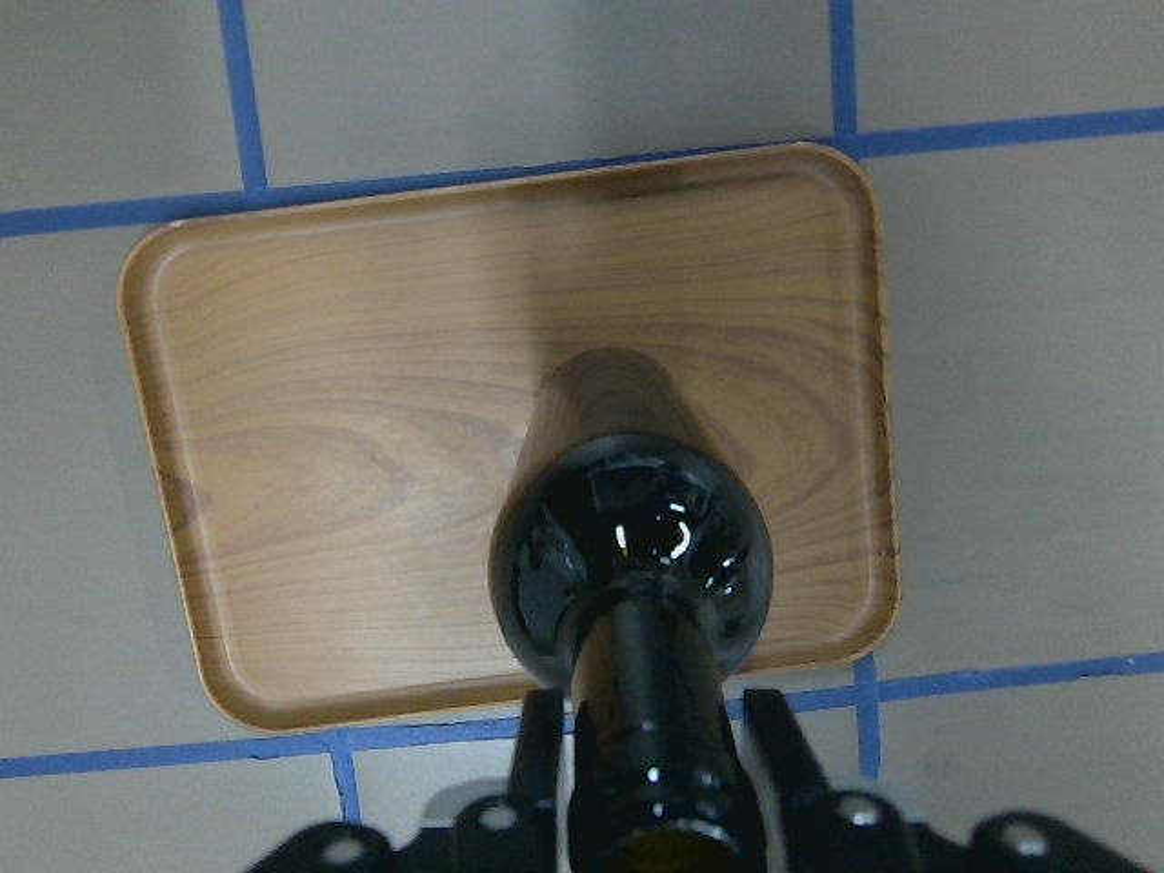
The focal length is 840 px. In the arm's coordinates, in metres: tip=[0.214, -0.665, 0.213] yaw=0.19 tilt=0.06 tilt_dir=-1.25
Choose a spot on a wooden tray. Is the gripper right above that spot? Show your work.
Wooden tray: pixel (341, 359)
Where the gripper would land: (612, 492)
Gap right in the image ≈ -0.114 m
Gap up in the image ≈ 0.059 m
Image right, in the arm's axes = (cos(yaw), sin(yaw)) = (cos(0.19), sin(0.19)) = (0.982, 0.189)
Image up, in the arm's axes = (-sin(yaw), cos(yaw)) = (-0.189, 0.982)
Move = gap right × image right + gap up × image up = -0.114 × (0.982, 0.189) + 0.059 × (-0.189, 0.982) = (-0.123, 0.036) m
Target = tip + move = (0.214, -0.665) + (-0.123, 0.036) = (0.091, -0.629) m
Distance to move = √((-0.123)² + 0.036²) = 0.128 m
Lined up (within 0.02 m)? 0.128 ≥ 0.02, so no
